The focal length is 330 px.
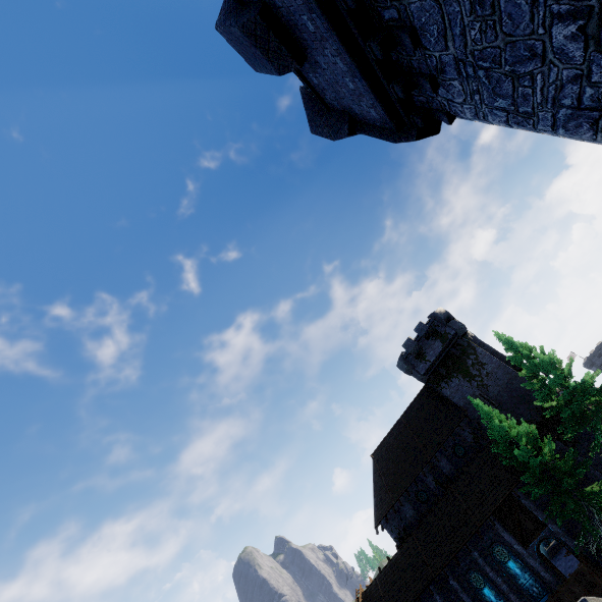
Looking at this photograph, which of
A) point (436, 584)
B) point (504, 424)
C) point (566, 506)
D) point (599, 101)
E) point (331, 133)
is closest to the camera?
point (599, 101)

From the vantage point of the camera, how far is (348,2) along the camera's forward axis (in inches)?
193

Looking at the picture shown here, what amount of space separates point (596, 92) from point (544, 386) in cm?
2591

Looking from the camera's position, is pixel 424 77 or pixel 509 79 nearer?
pixel 509 79

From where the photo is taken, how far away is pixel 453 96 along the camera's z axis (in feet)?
19.6

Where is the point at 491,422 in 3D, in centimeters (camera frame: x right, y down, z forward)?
(1445, 914, 2460)

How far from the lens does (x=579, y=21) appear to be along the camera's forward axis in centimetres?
352

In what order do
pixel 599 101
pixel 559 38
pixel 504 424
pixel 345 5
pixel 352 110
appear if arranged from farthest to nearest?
pixel 504 424 → pixel 352 110 → pixel 345 5 → pixel 599 101 → pixel 559 38

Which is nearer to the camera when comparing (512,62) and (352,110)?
(512,62)

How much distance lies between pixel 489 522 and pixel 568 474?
797cm

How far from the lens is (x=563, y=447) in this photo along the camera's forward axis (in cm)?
2463

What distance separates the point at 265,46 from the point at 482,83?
176 inches

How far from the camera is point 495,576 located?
25080mm

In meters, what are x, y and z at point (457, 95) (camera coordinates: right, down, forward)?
(2.92, -3.81, 5.89)

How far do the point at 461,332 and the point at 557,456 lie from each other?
13188mm

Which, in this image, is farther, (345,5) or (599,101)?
(345,5)

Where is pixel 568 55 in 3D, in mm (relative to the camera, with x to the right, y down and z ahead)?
(3363, -3077, 3943)

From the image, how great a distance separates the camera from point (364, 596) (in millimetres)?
32270

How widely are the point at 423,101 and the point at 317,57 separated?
8.03 feet

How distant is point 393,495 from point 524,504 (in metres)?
12.4

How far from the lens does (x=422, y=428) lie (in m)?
35.0

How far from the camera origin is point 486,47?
456 cm

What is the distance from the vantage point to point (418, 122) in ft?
23.2
